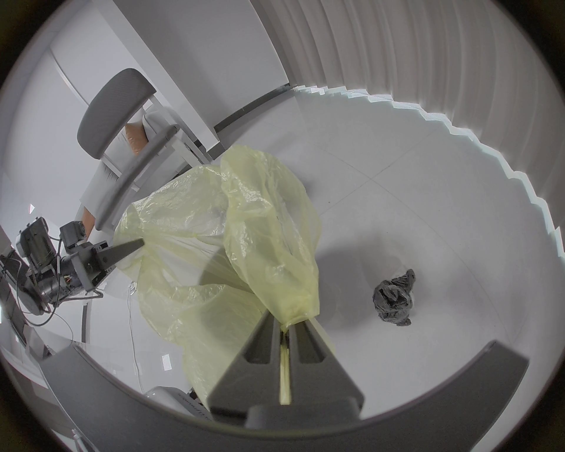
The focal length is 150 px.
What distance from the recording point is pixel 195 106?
1266mm

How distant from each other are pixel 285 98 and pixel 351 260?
6.049ft

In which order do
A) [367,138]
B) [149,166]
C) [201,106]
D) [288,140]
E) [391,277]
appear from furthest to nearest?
[201,106] → [288,140] → [367,138] → [391,277] → [149,166]

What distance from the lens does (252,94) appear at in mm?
1430

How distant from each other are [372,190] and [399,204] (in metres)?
0.107

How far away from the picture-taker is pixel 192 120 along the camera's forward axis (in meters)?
0.880

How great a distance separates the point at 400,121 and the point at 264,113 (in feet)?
4.078

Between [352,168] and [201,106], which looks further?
[201,106]

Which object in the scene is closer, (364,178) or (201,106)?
(364,178)

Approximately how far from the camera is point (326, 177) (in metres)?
0.595

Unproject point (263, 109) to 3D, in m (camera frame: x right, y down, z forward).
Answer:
(-0.212, -1.282, 1.422)

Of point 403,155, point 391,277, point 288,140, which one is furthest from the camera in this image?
point 288,140

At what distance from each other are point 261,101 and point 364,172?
175.9cm

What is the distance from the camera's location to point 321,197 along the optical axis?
21.91 inches

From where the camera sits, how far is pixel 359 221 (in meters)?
0.455

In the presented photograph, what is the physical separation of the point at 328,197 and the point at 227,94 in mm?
1764

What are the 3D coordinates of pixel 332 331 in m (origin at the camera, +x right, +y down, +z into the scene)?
(0.128, 0.268, 0.334)

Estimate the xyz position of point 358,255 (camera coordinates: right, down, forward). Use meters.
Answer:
(0.219, 0.083, 0.407)

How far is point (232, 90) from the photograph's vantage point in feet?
4.306

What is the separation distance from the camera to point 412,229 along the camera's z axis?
0.373 meters

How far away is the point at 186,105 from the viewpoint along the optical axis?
30.88 inches

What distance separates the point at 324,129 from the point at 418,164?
0.546 metres

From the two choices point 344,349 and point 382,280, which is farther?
point 382,280
